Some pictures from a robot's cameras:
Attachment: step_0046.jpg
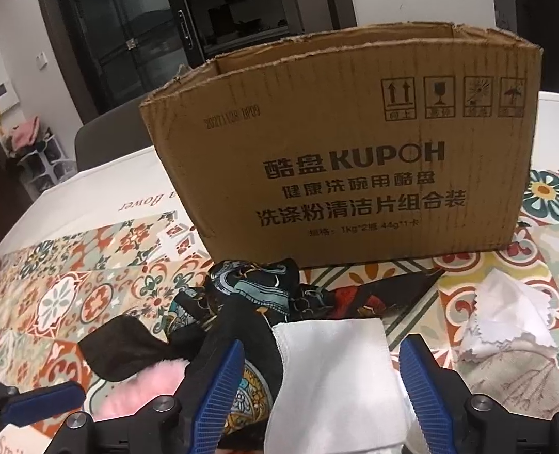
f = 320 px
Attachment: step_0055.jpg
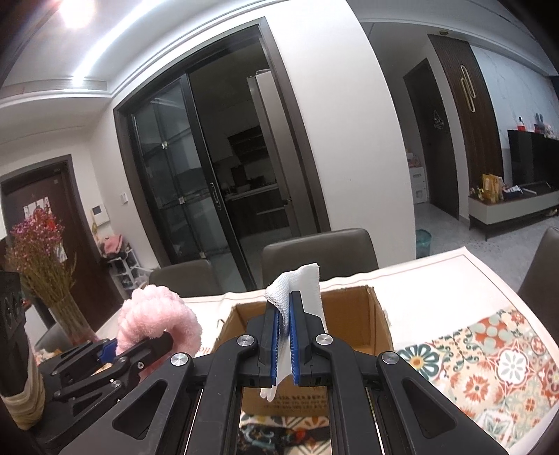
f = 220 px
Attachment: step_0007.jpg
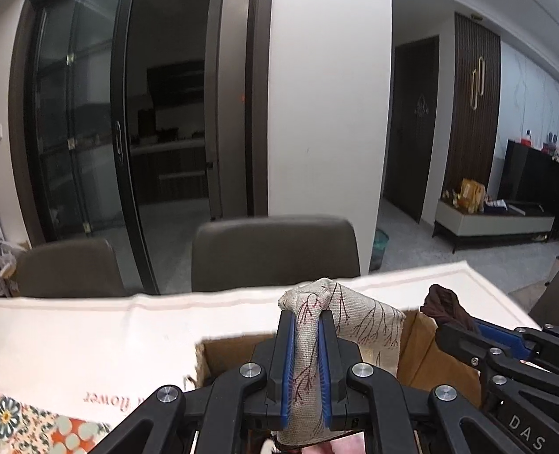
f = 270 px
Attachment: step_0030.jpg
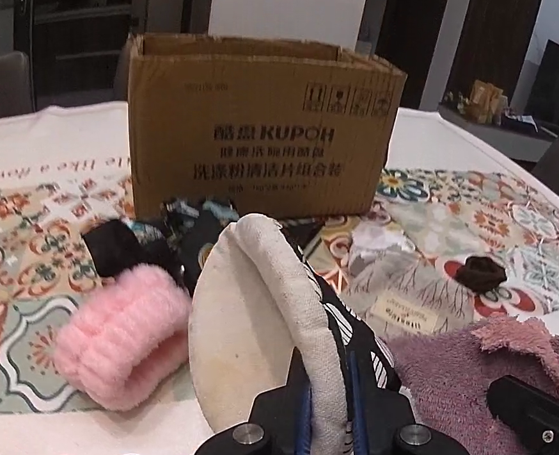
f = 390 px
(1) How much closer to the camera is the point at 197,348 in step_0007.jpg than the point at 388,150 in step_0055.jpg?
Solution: 36.0 inches
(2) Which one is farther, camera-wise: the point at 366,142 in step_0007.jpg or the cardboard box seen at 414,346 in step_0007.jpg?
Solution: the point at 366,142 in step_0007.jpg
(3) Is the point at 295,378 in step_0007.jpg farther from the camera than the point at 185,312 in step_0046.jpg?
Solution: no
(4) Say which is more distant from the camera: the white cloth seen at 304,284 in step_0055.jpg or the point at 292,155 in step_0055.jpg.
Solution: the point at 292,155 in step_0055.jpg
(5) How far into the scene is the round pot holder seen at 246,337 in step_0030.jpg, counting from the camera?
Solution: 5.7 inches
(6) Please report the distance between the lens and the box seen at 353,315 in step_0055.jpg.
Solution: 13.1 inches
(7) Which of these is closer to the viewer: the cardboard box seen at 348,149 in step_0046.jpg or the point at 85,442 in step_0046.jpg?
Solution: the point at 85,442 in step_0046.jpg
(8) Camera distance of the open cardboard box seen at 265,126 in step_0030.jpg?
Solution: 12.3 inches
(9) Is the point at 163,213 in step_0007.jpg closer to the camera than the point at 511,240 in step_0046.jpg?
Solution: no
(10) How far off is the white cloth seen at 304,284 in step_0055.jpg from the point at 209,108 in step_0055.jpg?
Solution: 141.0 inches
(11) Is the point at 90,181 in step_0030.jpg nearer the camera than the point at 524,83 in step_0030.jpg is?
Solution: yes
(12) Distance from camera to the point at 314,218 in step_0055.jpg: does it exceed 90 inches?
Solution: no
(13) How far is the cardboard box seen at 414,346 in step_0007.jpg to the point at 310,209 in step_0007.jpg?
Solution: 44.5 inches
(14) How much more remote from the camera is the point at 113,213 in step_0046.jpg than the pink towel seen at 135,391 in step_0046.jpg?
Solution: 12.1 inches
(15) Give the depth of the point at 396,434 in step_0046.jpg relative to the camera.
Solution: 5.1 inches
